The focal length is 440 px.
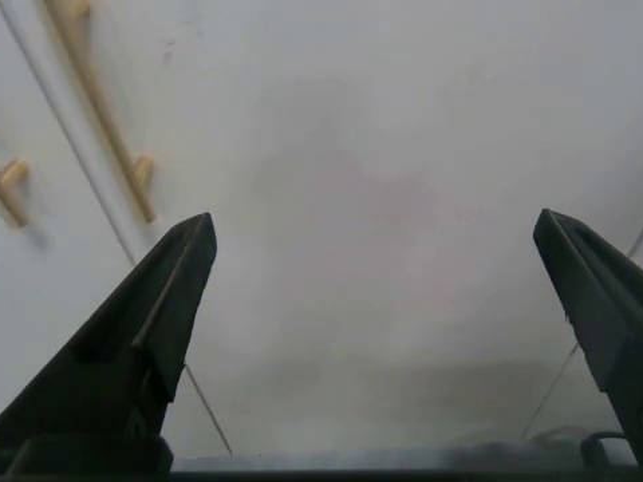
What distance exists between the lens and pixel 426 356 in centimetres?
43.2

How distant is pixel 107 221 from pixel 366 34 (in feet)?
0.67

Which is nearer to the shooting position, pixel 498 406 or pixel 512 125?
pixel 512 125

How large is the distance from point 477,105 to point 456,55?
1.32 inches

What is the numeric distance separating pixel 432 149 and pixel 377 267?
0.11 meters

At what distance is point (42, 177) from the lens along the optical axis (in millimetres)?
271

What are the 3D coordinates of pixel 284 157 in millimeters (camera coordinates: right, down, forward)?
(-21, -50, 264)

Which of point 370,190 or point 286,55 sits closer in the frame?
point 286,55

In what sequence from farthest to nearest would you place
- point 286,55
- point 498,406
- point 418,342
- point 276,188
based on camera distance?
point 498,406, point 418,342, point 276,188, point 286,55

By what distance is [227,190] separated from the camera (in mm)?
281

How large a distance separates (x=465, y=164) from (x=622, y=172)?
0.11 meters

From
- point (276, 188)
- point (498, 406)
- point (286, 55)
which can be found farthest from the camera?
point (498, 406)

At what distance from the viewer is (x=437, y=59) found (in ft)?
0.74

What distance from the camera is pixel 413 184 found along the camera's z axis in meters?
0.28

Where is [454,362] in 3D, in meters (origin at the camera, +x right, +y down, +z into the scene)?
(0.139, 0.126, 0.443)

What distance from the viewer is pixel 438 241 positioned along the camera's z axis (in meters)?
0.32

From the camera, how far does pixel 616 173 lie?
277mm

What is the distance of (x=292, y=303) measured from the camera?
1.200ft

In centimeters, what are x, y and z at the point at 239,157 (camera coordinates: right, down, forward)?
(-4.9, -5.0, 26.4)

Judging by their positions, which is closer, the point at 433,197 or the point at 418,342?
the point at 433,197

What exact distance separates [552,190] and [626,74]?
81 mm

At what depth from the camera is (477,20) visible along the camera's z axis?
0.21m

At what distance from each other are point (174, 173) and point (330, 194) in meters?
0.10
